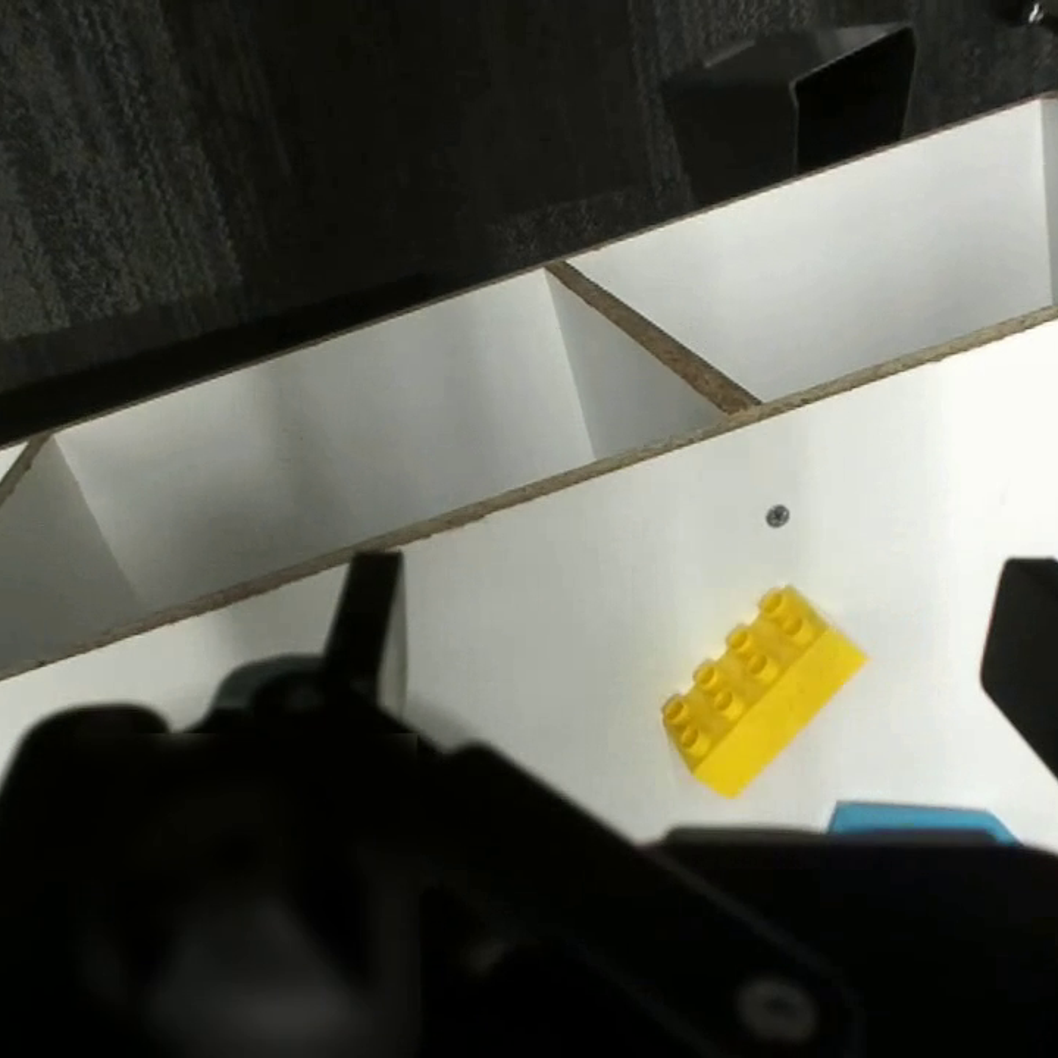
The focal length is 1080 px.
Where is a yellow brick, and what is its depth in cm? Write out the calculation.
Position in the image: (761, 688)
Opposite edges: (687, 765), (822, 620)
Span in pixels = sqrt((822 - 687)**2 + (765 - 620)**2) = 198 px
Real span ~ 7.3 cm
Depth = focal length * real span / span in pixels = 1080 * 7.3 / 198 = 39.8 cm
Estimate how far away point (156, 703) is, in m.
0.358
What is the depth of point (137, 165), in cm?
111.0
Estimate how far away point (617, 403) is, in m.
0.588
